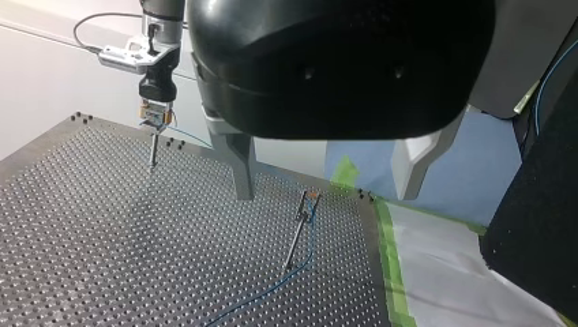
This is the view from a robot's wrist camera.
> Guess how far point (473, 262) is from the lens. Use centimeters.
103.0
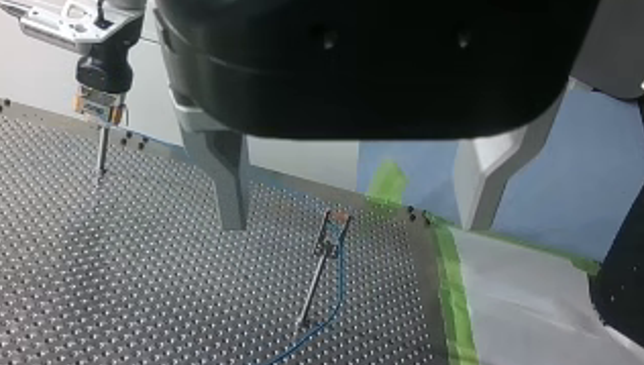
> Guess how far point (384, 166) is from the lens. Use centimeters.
114.5
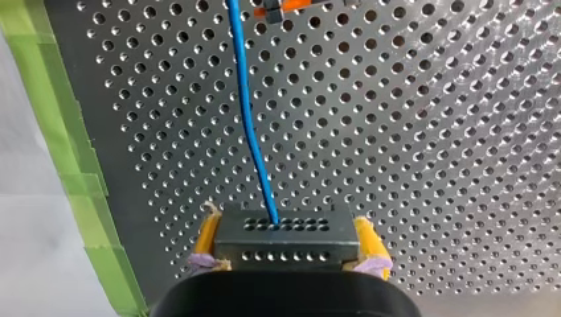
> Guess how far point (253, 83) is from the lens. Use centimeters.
31.8
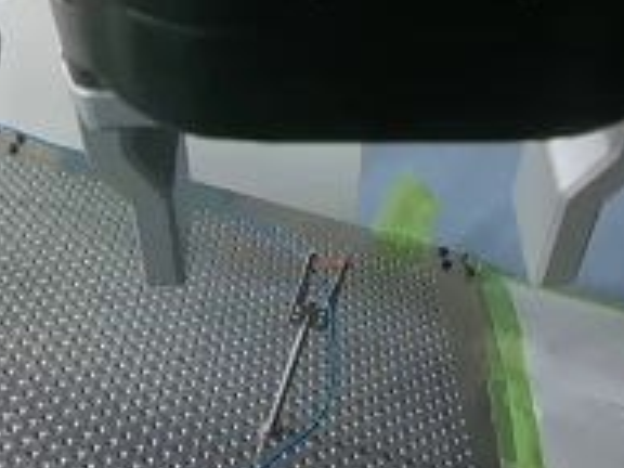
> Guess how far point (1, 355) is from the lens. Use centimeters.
77.1
